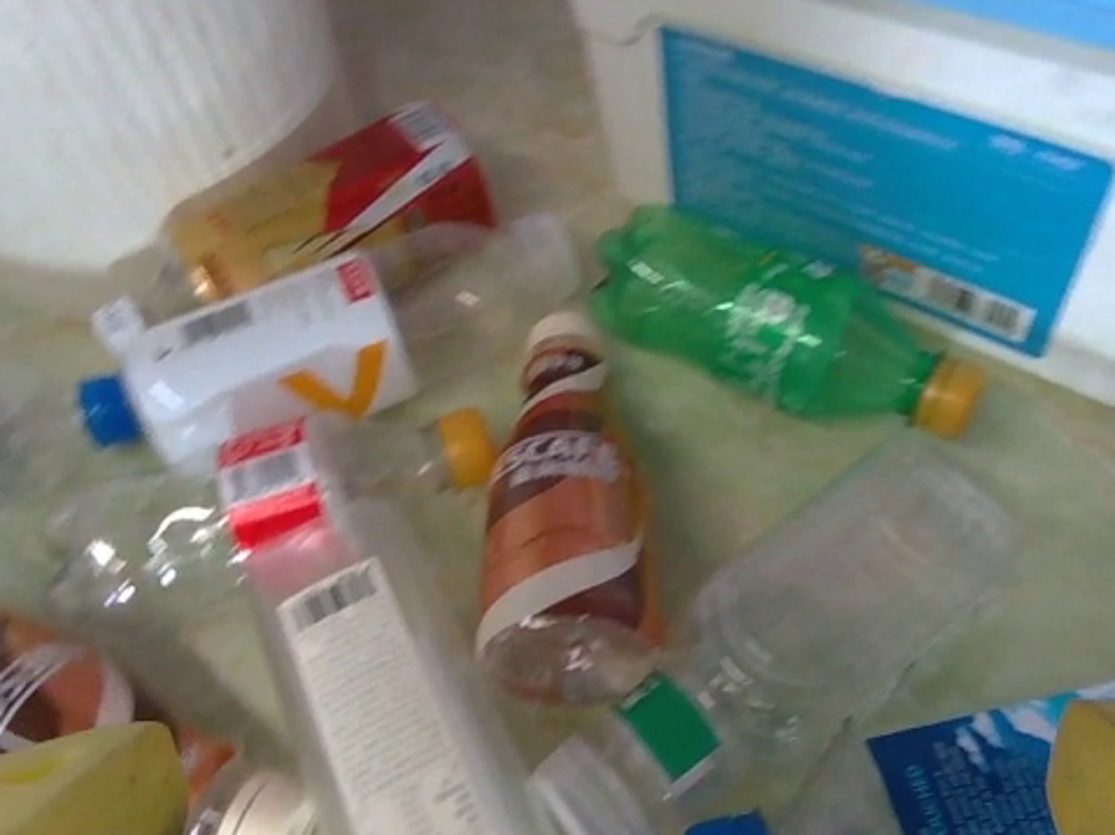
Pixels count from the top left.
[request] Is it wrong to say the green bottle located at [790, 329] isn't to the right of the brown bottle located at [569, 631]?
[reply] yes
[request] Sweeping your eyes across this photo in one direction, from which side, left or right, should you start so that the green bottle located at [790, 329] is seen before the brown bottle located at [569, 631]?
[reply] right
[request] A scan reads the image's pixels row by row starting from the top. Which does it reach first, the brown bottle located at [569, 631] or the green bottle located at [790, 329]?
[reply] the green bottle
